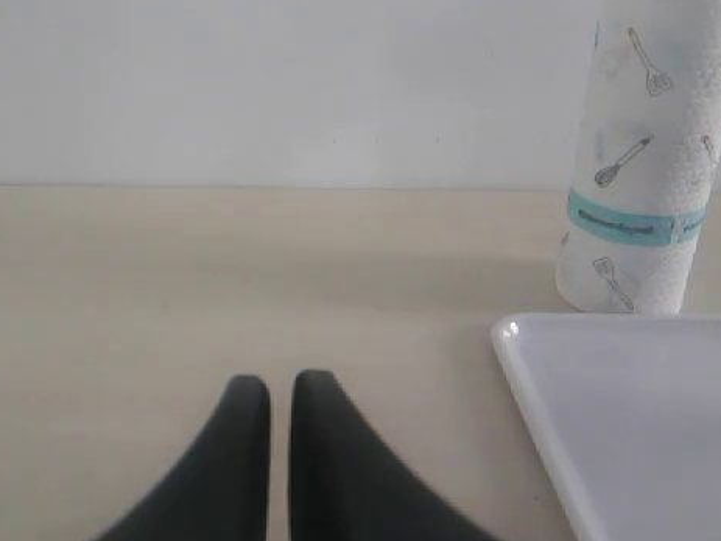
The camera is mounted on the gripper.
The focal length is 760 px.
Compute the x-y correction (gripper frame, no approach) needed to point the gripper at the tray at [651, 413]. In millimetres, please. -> 201 mm to the right / 156 mm down
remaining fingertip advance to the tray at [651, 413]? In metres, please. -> 0.265 m
